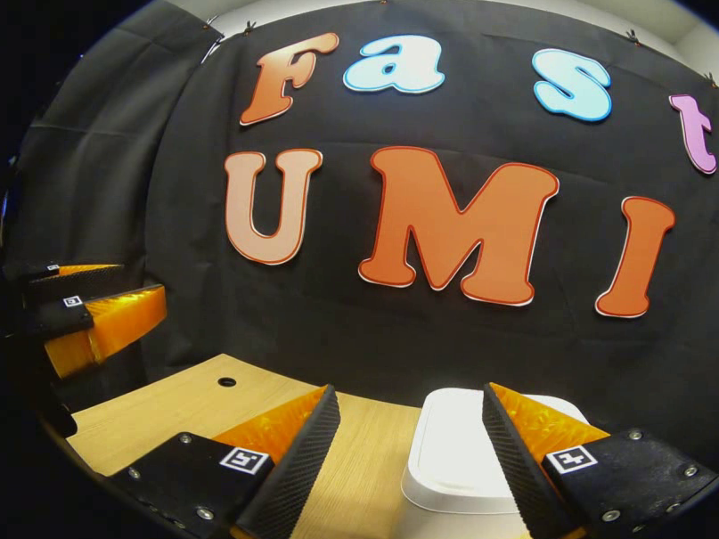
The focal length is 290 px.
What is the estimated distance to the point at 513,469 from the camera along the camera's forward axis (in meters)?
0.07

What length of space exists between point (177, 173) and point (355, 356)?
0.71 m

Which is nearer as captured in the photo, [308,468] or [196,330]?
[308,468]

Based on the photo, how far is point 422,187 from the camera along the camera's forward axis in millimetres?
488

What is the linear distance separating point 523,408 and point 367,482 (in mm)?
547

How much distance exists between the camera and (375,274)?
1.842ft

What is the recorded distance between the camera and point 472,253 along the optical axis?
49.5 centimetres

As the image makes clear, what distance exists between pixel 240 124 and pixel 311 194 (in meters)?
0.34

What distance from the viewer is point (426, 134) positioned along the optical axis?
476 mm

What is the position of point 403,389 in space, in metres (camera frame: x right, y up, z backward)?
(0.096, -0.331, -0.630)

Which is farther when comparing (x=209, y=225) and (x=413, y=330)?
(x=209, y=225)

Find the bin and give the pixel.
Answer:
(456, 461)

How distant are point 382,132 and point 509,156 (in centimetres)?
25.0

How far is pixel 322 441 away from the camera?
0.371ft

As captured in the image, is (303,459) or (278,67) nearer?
(303,459)

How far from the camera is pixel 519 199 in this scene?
0.44 meters

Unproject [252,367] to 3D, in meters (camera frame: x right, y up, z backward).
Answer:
(-0.330, -0.326, -0.770)

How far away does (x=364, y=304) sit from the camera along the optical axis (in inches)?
23.44
